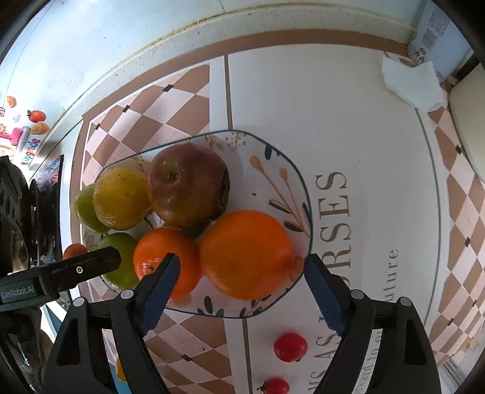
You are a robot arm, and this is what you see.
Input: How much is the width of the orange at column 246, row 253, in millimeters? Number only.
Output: 61
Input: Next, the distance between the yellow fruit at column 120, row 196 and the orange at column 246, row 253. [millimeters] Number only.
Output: 119
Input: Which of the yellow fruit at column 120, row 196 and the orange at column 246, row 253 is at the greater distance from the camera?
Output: yellow fruit
